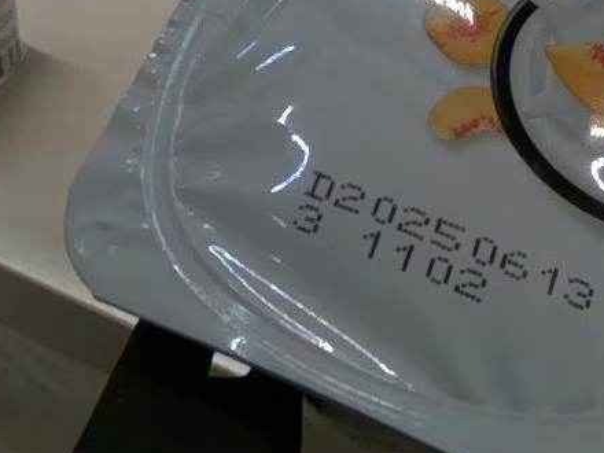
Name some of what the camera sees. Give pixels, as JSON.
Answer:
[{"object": "peach-lidded cup", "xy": [470, 139]}]

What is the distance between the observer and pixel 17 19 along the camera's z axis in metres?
0.421

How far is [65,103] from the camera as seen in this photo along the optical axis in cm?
39.9

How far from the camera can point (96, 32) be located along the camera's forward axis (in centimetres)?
42.2

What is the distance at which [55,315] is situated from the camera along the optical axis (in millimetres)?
368
